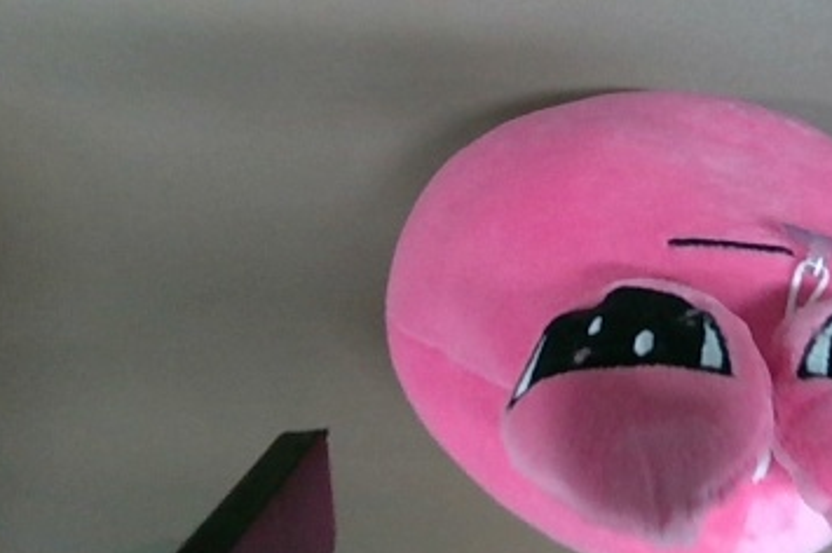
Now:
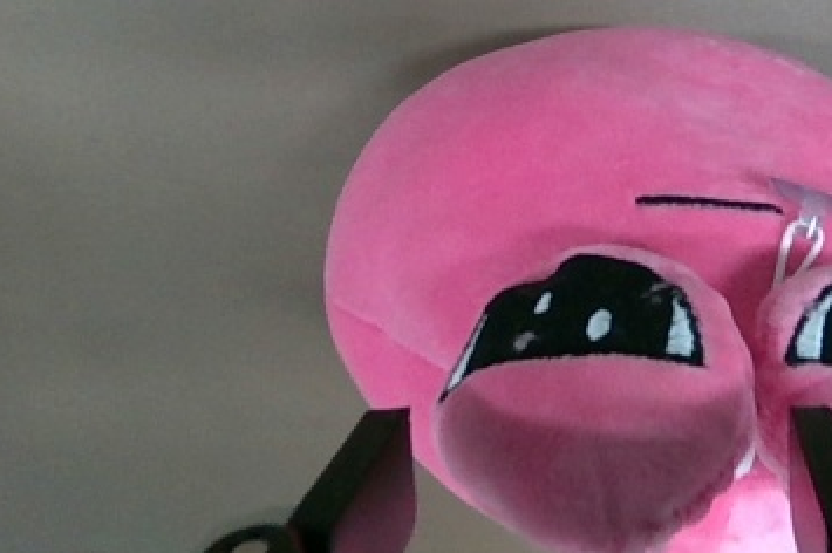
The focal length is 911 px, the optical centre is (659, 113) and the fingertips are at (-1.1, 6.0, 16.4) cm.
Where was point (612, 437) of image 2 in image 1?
[659, 431]
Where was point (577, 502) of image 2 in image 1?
[630, 484]
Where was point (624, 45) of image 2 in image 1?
[655, 107]
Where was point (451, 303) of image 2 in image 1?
[507, 329]
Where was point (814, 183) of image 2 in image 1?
[820, 229]
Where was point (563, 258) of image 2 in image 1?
[609, 290]
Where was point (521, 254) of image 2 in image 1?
[570, 287]
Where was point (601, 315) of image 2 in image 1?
[645, 334]
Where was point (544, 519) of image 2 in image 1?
[603, 498]
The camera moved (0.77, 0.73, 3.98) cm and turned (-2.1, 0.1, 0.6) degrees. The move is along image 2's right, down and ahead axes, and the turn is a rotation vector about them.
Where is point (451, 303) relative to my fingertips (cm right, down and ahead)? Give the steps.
In image 1: (507, 329)
Lens distortion: small
Corrected for the turn = (507, 329) rotated by (2.1, -0.1, -0.6) degrees = (509, 296)
Disparity in x = 509 - 451 = 58 px
Pixels from centre = 509 - 659 = -150 px
Depth = (focal length · move right - pixels from centre · move ahead) / disparity = (911 · 0.77 - (-150) · 3.98) / 58 = (701.47 - (-597)) / 58 = 1298.47 / 58 = 22.4 cm
Right of the camera = (x - centre x) · depth / focal length = (451 - 659) · 22.4 / 911 = -5.1 cm
Down from the camera = (y - centre y) · depth / focal length = (303 - 113) · 22.4 / 911 = 4.7 cm
From the fingertips = (right, down, depth) - fingertips = (-5.1, 4.7, 22.4) - (-1.1, 6.0, 16.4) = (-4.0, -1.3, 6.0) cm
If I closed now, would that point be between the fingertips? no
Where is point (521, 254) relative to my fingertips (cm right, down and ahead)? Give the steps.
In image 1: (570, 287)
Lens distortion: small
Corrected for the turn = (570, 287) rotated by (2.1, -0.1, -0.6) degrees = (571, 254)
Disparity in x = 571 - 521 = 50 px
Pixels from centre = 571 - 659 = -88 px
Depth = (focal length · move right - pixels from centre · move ahead) / disparity = (911 · 0.77 - (-88) · 3.98) / 50 = (701.47 - (-350.24)) / 50 = 1051.71 / 50 = 21.0 cm
Right of the camera = (x - centre x) · depth / focal length = (521 - 659) · 21.0 / 911 = -3.2 cm
Down from the camera = (y - centre y) · depth / focal length = (254 - 113) · 21.0 / 911 = 3.3 cm
From the fingertips = (right, down, depth) - fingertips = (-3.2, 3.3, 21.0) - (-1.1, 6.0, 16.4) = (-2.1, -2.7, 4.6) cm
If I closed now, would that point be between the fingertips? no
